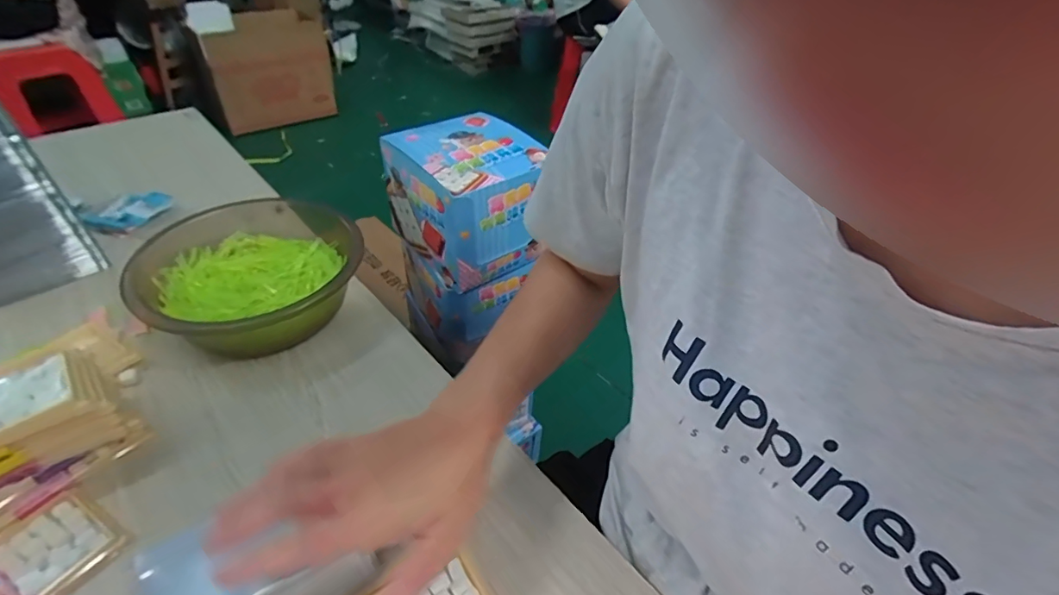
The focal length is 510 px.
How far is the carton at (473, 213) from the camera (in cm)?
62.6
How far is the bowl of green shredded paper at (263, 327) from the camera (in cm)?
55.2
